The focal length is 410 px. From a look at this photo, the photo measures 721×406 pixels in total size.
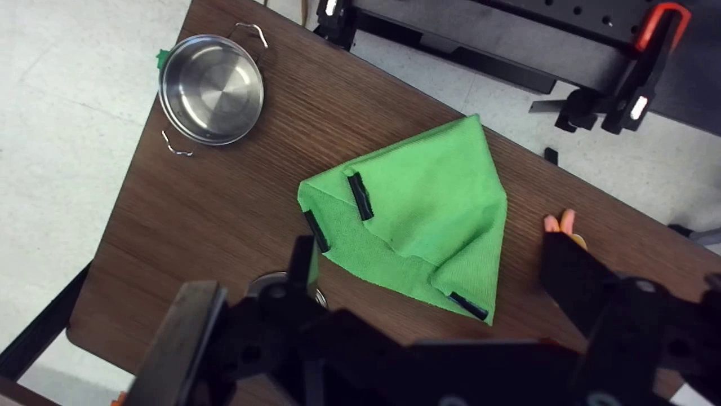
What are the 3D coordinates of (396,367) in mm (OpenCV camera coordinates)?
(7, 31, 78)

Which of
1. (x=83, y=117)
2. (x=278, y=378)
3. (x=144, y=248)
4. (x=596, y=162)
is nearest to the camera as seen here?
(x=278, y=378)

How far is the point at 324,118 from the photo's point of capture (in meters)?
0.41

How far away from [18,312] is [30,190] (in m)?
0.45

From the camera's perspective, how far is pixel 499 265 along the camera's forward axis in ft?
1.38

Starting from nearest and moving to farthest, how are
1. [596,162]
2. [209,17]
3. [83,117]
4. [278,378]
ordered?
[278,378], [209,17], [596,162], [83,117]

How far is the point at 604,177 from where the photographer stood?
43.16 inches

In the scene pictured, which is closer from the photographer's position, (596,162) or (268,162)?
(268,162)

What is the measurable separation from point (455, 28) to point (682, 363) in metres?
0.33

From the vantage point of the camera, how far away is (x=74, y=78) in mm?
1207

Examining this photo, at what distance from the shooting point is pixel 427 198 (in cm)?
39.1

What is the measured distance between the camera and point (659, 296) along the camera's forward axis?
0.11 m

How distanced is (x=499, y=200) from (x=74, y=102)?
52.10 inches

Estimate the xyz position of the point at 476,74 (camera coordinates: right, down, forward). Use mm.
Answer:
(302, -339, 1080)

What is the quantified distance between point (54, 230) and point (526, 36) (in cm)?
150.4

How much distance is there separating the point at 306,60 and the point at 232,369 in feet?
1.11

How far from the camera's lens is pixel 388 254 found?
0.42m

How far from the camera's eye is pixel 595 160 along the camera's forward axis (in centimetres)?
109.0

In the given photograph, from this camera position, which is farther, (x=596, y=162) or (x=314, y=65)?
(x=596, y=162)

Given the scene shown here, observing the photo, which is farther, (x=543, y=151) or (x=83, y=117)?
(x=83, y=117)

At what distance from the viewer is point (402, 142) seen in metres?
0.39

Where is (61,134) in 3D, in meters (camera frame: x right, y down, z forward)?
(-0.906, -0.212, 1.254)

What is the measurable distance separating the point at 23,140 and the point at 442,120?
4.659 feet
